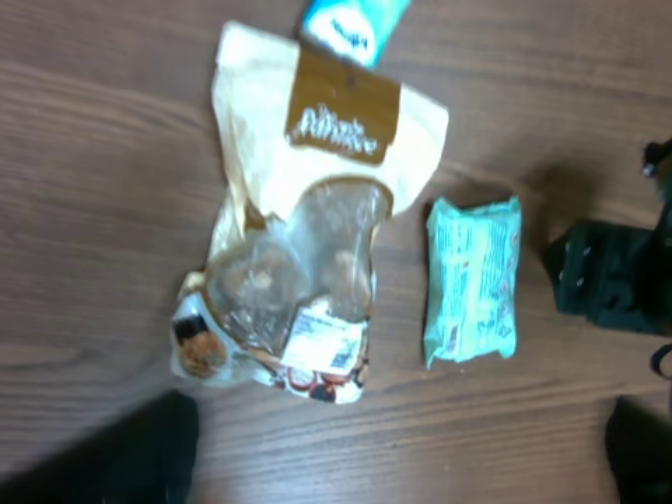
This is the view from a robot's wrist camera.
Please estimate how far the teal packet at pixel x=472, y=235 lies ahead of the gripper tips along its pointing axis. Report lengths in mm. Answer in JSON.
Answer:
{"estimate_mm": 224}
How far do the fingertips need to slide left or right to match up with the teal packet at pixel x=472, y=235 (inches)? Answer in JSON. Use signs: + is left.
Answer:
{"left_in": -2.1}
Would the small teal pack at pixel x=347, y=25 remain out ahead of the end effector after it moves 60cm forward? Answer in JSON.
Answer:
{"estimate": false}
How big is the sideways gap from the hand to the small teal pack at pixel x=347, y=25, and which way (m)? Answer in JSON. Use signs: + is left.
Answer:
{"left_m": 0.030}
